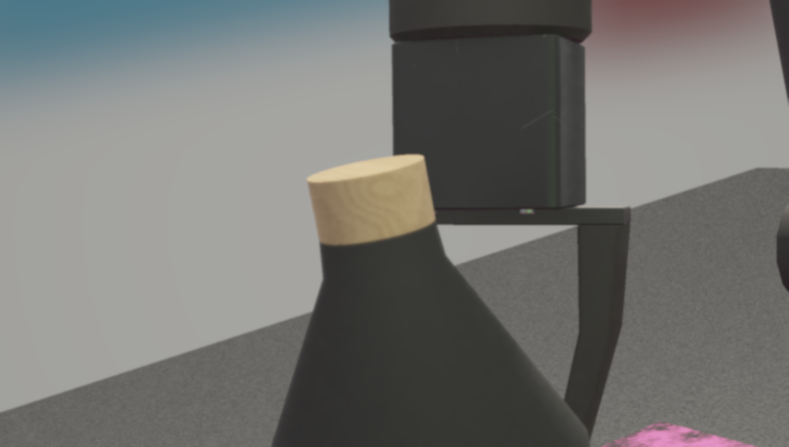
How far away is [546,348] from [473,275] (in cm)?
121.6

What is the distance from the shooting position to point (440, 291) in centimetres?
31.8

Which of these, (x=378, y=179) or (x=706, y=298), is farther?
(x=706, y=298)

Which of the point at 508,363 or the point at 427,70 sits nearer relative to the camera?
the point at 508,363

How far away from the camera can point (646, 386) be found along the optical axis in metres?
3.528

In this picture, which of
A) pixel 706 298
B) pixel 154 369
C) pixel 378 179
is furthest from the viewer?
pixel 154 369

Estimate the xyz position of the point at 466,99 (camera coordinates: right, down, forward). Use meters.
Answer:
(0.024, -0.041, 0.432)

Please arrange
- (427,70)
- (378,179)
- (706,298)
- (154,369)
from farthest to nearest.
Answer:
(154,369), (706,298), (427,70), (378,179)

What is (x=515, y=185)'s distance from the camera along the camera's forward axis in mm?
427

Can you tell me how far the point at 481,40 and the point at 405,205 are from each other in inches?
5.06

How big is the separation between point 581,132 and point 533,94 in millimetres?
41

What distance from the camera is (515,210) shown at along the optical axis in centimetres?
44.6

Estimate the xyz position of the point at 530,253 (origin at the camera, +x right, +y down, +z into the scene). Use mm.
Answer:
(570, 127, 5433)

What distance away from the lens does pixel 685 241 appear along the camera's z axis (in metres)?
5.122

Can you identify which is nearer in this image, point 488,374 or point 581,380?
point 488,374

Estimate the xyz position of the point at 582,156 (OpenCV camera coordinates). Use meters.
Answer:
(0.067, -0.024, 0.459)

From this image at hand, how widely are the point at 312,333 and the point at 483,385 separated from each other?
0.046m

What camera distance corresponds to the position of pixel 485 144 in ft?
1.411

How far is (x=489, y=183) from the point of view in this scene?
1.412 feet

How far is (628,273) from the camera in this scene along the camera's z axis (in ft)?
15.732

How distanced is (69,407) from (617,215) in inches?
165.82

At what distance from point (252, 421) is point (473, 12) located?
11.676ft

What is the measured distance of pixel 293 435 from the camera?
0.321 metres
